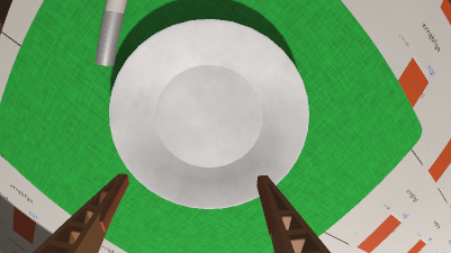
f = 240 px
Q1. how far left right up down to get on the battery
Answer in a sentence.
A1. Go 3.0 inches left and 3.0 inches up.

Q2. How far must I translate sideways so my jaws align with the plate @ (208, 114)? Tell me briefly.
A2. Probably 0.2 inches right.

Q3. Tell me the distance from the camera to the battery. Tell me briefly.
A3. Roughly 7.1 inches from the viewpoint.

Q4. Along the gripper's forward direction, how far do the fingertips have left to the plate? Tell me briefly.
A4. 4.6 inches ahead.

